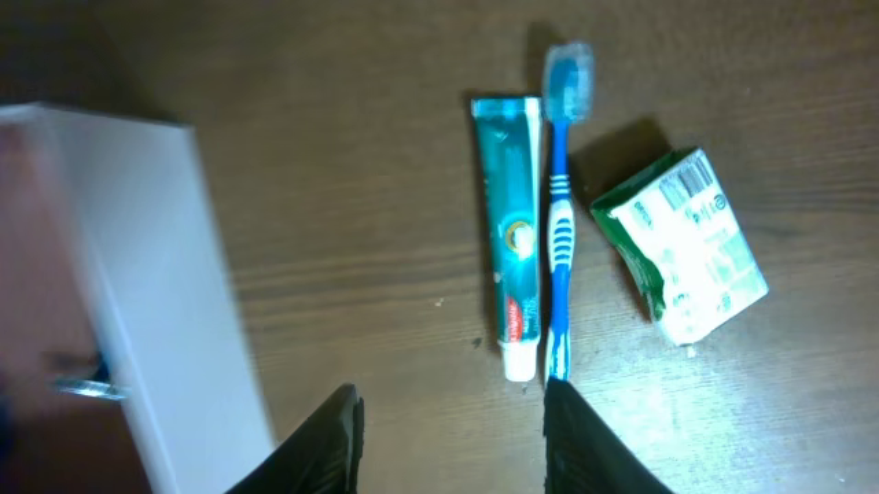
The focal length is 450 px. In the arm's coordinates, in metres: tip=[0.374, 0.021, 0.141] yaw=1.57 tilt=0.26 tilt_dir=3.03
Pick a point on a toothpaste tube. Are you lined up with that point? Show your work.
Toothpaste tube: at (504, 115)
Spot straight below the gripper: (429, 264)
Offset right in the image ≈ 0.037 m
Offset up in the image ≈ 0.077 m
Image right, in the arm's axes = (cos(yaw), sin(yaw)) = (cos(1.57), sin(1.57)) = (0.001, 1.000)
Image up, in the arm's axes = (-sin(yaw), cos(yaw)) = (-1.000, 0.001)
Move = offset right × image right + offset up × image up = 0.037 × (0.001, 1.000) + 0.077 × (-1.000, 0.001) = (-0.077, 0.037) m
New position = tip + move = (0.374, 0.021) + (-0.077, 0.037) = (0.297, 0.058) m
Distance to move = √((-0.077)² + 0.037²) = 0.085 m
Lined up (within 0.02 m)? 0.085 ≥ 0.02, so no
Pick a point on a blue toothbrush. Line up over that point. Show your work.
Blue toothbrush: at (566, 76)
Spot straight below the gripper: (429, 264)
Offset right in the image ≈ 0.064 m
Offset up in the image ≈ 0.095 m
Image right, in the arm's axes = (cos(yaw), sin(yaw)) = (cos(1.57), sin(1.57)) = (0.001, 1.000)
Image up, in the arm's axes = (-sin(yaw), cos(yaw)) = (-1.000, 0.001)
Move = offset right × image right + offset up × image up = 0.064 × (0.001, 1.000) + 0.095 × (-1.000, 0.001) = (-0.095, 0.064) m
New position = tip + move = (0.374, 0.021) + (-0.095, 0.064) = (0.279, 0.085) m
Distance to move = √((-0.095)² + 0.064²) = 0.115 m
Lined up to begin with (within 0.02 m)? 0.115 ≥ 0.02, so no
